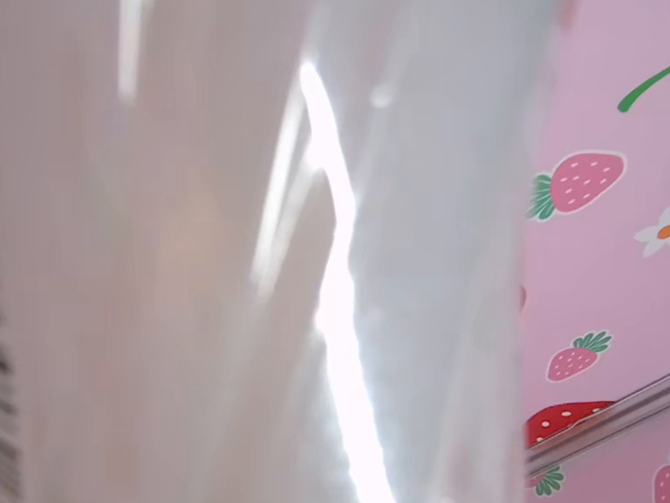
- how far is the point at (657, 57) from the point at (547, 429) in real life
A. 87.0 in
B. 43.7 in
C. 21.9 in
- C
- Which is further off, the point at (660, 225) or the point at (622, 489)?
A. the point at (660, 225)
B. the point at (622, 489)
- B
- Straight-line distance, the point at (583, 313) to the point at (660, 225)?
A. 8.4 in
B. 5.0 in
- B
